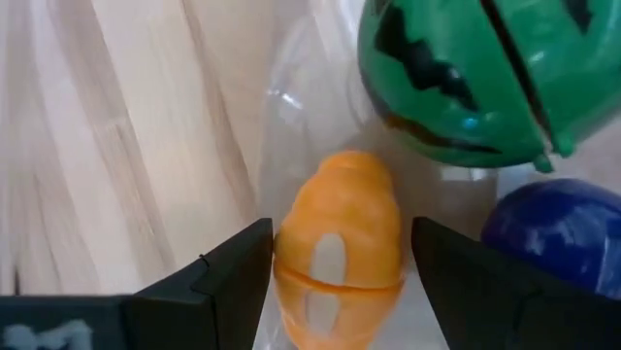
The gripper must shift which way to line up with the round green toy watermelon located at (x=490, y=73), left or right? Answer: right
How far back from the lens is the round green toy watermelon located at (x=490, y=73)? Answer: around 0.054 m
